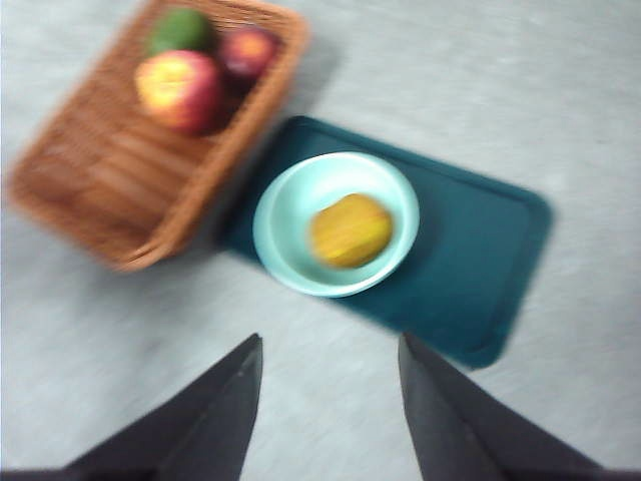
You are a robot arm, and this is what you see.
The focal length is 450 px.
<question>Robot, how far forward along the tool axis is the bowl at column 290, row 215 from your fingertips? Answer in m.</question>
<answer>0.261 m.</answer>
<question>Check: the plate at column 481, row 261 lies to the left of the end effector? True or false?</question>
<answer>False.</answer>
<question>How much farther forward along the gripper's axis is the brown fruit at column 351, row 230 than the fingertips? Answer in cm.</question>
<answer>22.6 cm.</answer>
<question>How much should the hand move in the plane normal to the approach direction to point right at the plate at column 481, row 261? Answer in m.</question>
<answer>Right: 0.125 m, then down: 0.080 m.</answer>
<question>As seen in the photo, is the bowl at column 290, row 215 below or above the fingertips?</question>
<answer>Above.</answer>
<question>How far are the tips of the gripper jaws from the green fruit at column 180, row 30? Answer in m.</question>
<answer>0.419 m.</answer>
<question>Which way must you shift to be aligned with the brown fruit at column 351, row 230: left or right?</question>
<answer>Right.</answer>
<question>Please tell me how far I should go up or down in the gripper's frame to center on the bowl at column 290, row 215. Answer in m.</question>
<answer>Down: 0.048 m.</answer>
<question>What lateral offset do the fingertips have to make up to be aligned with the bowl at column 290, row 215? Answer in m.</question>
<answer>Left: 0.032 m.</answer>
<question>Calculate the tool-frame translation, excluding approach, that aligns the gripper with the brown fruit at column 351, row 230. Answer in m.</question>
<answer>Right: 0.017 m, then down: 0.049 m.</answer>
